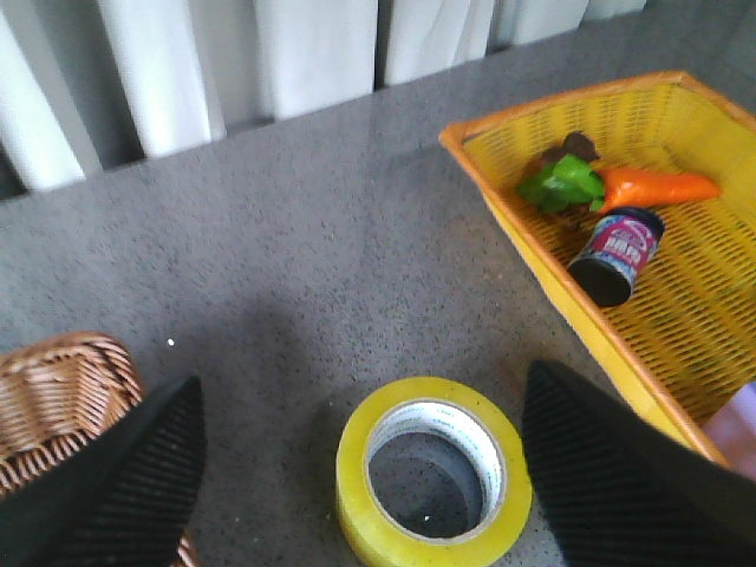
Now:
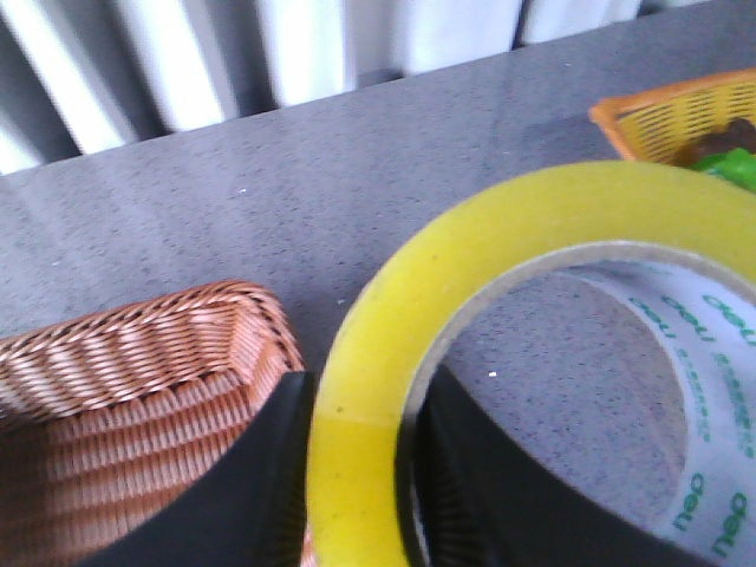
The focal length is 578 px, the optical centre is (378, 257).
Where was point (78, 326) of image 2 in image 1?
out of view
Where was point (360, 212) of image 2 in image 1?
[229, 251]
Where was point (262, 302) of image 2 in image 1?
[107, 351]
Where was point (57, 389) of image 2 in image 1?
out of view
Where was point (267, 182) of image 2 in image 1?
[131, 231]
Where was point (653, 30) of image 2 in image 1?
[501, 65]
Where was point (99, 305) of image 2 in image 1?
out of view
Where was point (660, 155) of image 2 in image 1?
[508, 172]
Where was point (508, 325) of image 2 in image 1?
[379, 346]
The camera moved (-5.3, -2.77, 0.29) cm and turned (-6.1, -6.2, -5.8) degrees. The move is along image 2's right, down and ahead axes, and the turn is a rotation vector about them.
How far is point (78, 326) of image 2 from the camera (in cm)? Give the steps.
In image 1: out of view, so can't triangulate
Depth by eye ≈ 35.6 cm
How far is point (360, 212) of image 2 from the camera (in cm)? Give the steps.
In image 1: (229, 251)
Lens distortion: small
With the camera's turn undone = (229, 251) rotated by (6.1, 6.2, 5.8) degrees = (298, 178)
Disparity in x = 298 - 360 = -62 px
Pixels from centre = 298 - 378 = -80 px
Depth = (focal length · move right - pixels from centre · move ahead) / disparity = (578 · (-5.3) - (-80) · 0.29) / (-62) = (-3063.4 - (-23.2)) / (-62) = -3040.2 / (-62) = 49.0 cm
